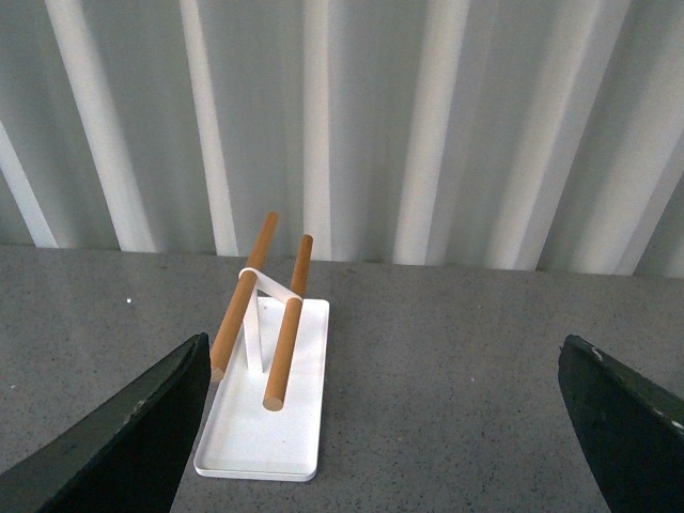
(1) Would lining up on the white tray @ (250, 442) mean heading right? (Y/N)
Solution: N
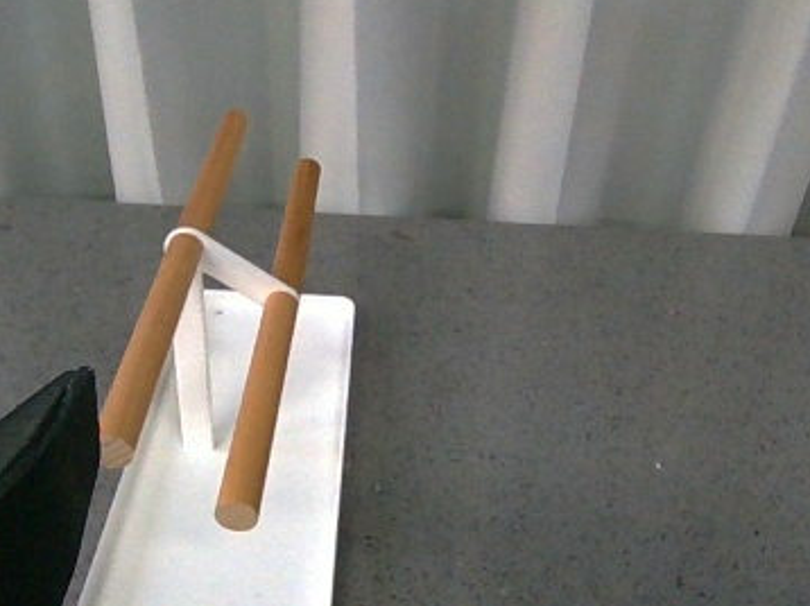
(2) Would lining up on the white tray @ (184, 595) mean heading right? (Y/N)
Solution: N
